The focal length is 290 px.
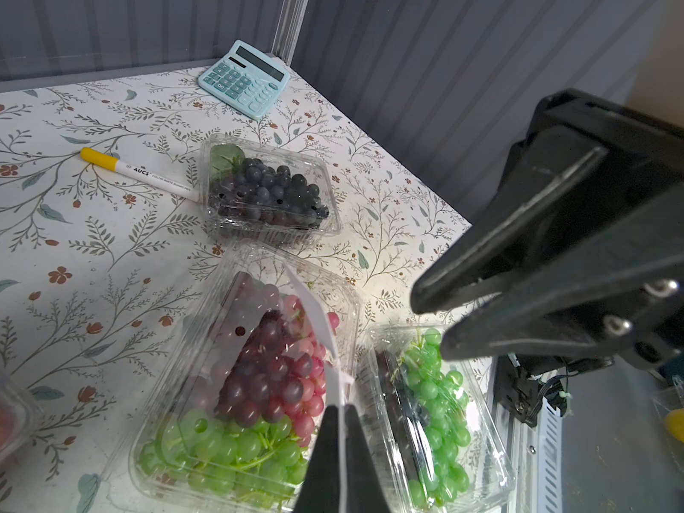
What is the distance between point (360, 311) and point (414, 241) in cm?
20.6

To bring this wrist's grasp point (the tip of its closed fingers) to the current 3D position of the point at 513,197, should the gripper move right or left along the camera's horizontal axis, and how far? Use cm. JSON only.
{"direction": "right", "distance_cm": 5.8}

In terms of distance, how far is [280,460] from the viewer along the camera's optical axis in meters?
0.22

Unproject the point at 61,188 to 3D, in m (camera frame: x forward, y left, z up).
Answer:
(0.307, 0.305, 0.069)

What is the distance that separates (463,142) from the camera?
0.64 meters

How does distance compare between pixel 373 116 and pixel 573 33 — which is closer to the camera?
pixel 573 33

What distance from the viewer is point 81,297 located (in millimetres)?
263

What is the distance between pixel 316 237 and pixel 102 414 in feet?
0.97

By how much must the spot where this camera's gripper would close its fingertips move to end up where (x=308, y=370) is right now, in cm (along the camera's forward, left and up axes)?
(16.8, 3.0, -4.8)

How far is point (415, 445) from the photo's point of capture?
0.28m

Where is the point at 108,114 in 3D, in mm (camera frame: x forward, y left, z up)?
(386, 318, 181)

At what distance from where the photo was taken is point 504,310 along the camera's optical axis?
8.4 centimetres

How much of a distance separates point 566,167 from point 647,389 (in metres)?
0.83

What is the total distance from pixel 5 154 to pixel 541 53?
30.67 inches

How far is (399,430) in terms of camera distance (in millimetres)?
283

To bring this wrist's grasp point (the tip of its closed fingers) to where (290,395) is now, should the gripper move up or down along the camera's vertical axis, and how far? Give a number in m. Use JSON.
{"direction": "down", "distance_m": 0.060}

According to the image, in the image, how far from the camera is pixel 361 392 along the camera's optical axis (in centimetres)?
33.4

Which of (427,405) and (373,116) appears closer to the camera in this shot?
(427,405)

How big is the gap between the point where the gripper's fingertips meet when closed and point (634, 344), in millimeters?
110

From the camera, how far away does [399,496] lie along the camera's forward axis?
0.25m

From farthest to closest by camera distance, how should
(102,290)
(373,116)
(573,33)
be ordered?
(373,116), (573,33), (102,290)

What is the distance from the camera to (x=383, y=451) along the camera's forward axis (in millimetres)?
308

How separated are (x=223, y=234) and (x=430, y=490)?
330 mm

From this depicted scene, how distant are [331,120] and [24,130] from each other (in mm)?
491

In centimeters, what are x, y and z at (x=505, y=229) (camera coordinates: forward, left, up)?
(9.4, -5.3, 0.8)

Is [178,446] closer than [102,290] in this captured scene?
Yes

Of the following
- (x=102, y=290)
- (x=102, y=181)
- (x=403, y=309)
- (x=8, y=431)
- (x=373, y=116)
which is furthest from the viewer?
(x=373, y=116)
